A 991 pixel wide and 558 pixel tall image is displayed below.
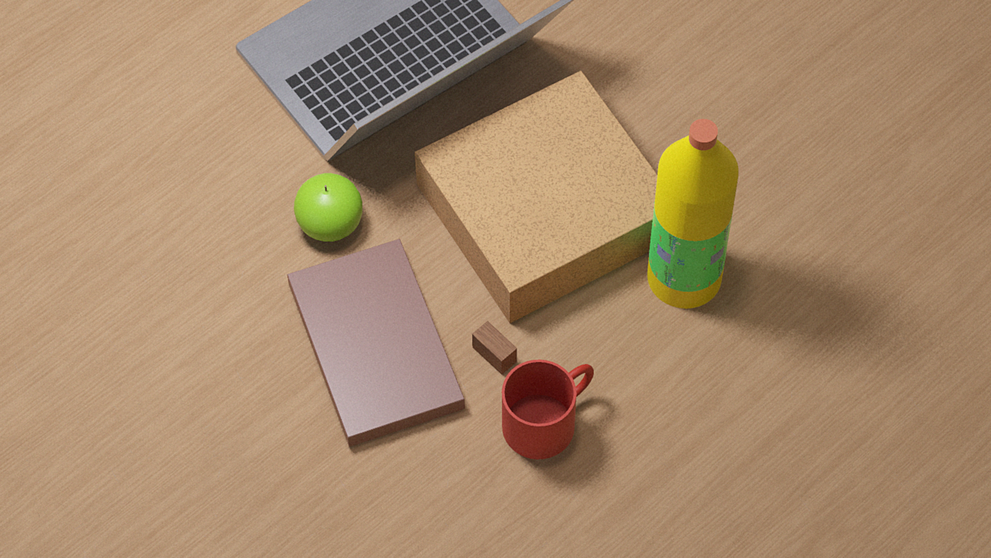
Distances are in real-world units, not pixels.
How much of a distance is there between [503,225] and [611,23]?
37.5cm

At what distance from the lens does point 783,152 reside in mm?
2798

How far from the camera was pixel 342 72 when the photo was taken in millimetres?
2844

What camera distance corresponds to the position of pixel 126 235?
9.006 feet

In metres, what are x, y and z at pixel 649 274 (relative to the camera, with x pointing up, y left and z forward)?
(0.005, -0.180, 2.690)

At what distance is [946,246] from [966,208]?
60 millimetres

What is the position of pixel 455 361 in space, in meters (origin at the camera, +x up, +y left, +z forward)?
(-0.095, 0.046, 2.658)

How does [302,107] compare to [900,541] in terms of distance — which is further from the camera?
[302,107]

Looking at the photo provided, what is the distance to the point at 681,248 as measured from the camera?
257.5 cm

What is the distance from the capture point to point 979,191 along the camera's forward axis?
9.084 ft

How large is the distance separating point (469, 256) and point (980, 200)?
620 millimetres

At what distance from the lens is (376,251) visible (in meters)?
2.702

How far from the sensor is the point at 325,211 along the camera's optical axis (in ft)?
8.792

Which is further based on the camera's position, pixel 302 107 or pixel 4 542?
pixel 302 107

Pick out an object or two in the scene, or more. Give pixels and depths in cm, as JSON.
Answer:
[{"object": "laptop", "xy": [377, 59], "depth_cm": 285.4}, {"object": "bottle", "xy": [691, 217], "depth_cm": 251.4}]

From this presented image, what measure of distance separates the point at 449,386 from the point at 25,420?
48.6cm

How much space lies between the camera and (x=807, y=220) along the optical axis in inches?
108.27
